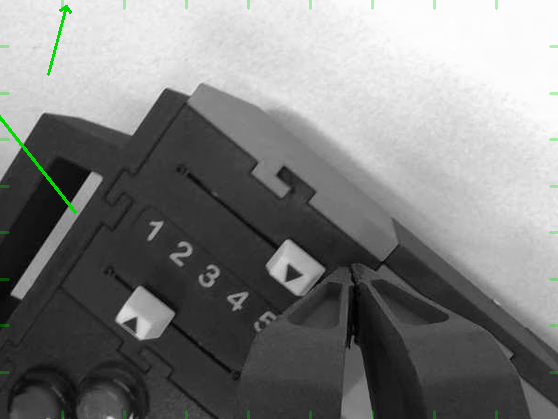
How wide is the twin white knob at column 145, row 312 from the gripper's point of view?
Something like 0.019 m.

